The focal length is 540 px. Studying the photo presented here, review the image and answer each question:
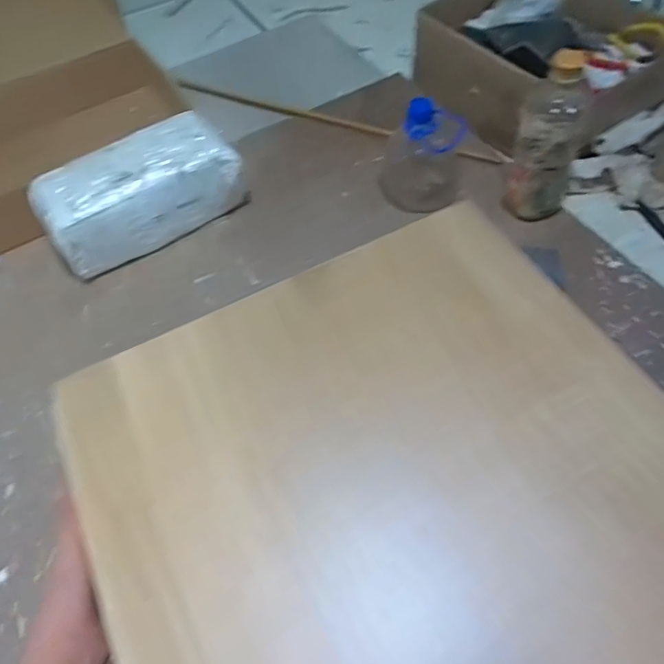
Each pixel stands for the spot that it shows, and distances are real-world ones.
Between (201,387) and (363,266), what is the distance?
173 millimetres

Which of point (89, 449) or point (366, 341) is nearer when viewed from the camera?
point (89, 449)

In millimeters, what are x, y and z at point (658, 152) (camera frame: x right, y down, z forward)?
(454, -249, 754)

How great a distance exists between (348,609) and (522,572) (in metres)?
0.109

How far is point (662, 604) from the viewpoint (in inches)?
12.53

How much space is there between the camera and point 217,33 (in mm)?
1084

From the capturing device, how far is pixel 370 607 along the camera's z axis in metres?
0.326

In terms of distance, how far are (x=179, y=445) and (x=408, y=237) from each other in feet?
0.847

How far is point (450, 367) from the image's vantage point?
420mm

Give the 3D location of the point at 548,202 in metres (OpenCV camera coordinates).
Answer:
(0.271, -0.163, 0.681)

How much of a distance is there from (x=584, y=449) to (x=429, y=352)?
0.130 meters

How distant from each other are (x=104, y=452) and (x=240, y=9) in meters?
1.025

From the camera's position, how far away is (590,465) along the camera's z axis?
36.8 cm

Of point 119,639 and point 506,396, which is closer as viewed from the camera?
point 119,639

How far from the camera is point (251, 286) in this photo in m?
0.688

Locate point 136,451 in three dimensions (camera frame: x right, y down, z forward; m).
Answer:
(-0.143, 0.087, 0.398)

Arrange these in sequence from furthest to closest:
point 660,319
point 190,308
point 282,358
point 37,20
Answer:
point 37,20
point 190,308
point 660,319
point 282,358

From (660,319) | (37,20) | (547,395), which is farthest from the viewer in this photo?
(37,20)

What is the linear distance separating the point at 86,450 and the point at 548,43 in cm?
82.7

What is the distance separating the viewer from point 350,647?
31.5 centimetres

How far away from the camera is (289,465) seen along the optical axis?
0.391 meters

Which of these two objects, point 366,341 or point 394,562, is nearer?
point 394,562

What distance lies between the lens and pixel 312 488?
37.8cm
